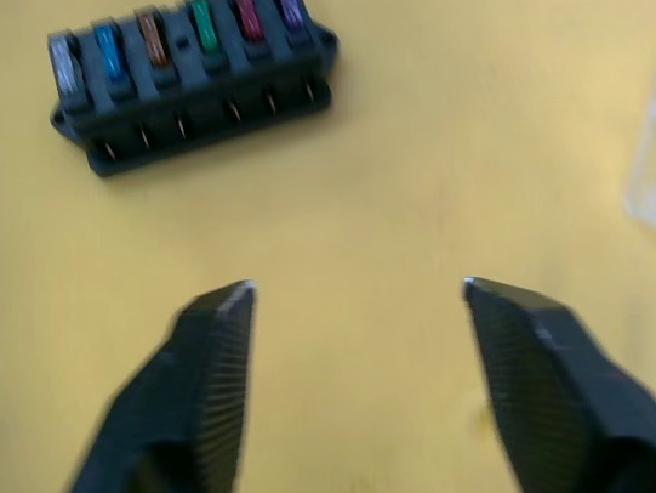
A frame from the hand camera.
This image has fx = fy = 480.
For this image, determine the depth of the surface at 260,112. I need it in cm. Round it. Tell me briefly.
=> Approximately 18 cm.
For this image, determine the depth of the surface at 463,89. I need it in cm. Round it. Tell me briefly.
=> Approximately 19 cm.
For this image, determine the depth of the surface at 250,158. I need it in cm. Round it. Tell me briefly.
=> Approximately 18 cm.
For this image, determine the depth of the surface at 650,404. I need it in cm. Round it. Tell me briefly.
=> Approximately 6 cm.
